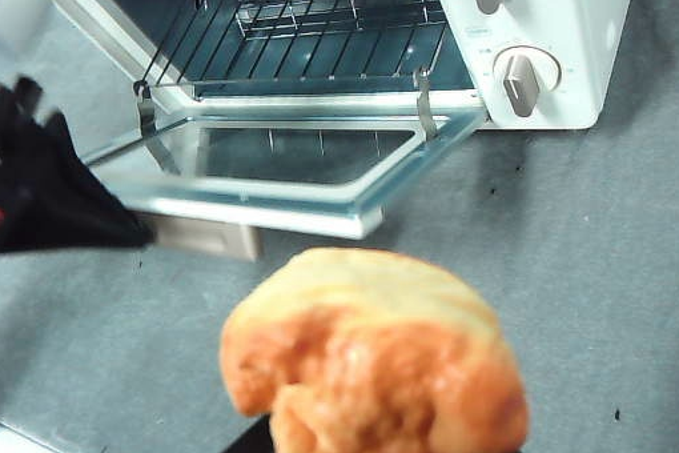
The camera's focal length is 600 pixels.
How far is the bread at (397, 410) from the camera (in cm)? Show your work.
Actual size ≈ 3.7 cm
Edges: (274, 451), (518, 370)
Apparent size = √((518 − 274)² + (451 − 370)²) = 257 px
Depth = focal length × actual size ÷ apparent size = 600 × 3.7 ÷ 257 = 8.6 cm
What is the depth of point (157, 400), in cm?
43.5
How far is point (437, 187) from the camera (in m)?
0.421
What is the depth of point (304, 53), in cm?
52.8
